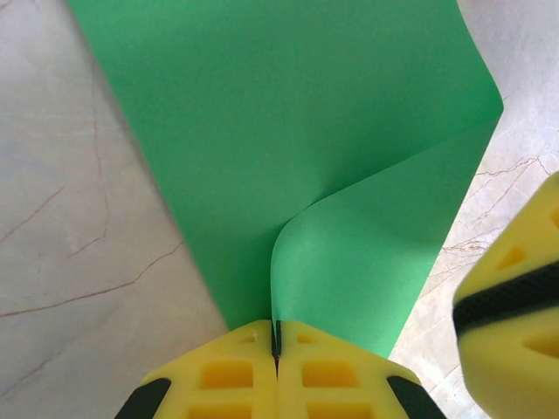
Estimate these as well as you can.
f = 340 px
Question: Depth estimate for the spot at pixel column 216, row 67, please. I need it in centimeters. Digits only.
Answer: 7.3

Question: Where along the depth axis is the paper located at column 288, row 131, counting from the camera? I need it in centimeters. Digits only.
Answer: 8.4

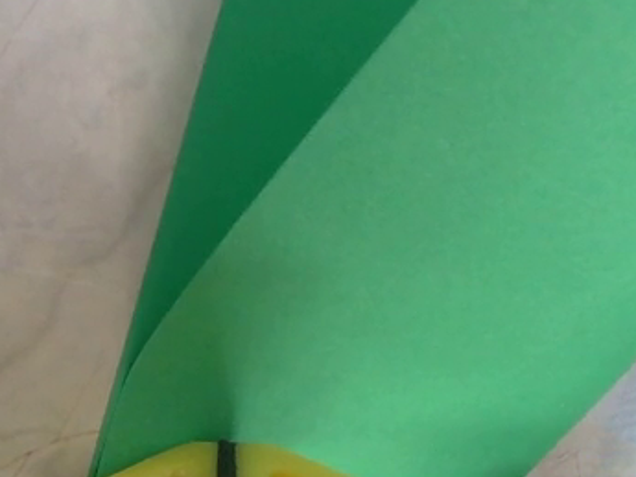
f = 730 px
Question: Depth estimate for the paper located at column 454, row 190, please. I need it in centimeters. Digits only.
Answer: 10.5

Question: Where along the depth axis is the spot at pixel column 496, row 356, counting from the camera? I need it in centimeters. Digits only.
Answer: 13.1

